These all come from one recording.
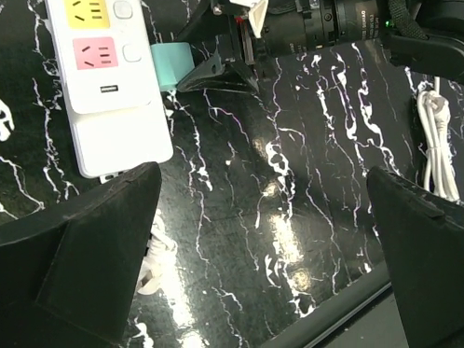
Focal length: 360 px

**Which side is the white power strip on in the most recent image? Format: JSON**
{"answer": "left"}

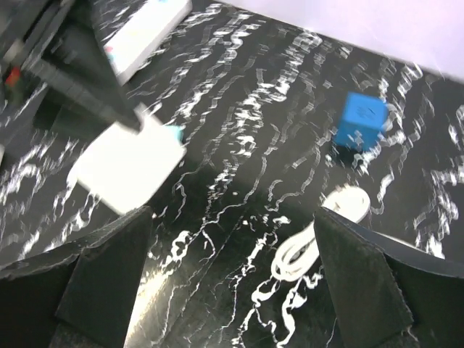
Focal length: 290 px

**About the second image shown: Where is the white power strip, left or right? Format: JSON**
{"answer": "left"}

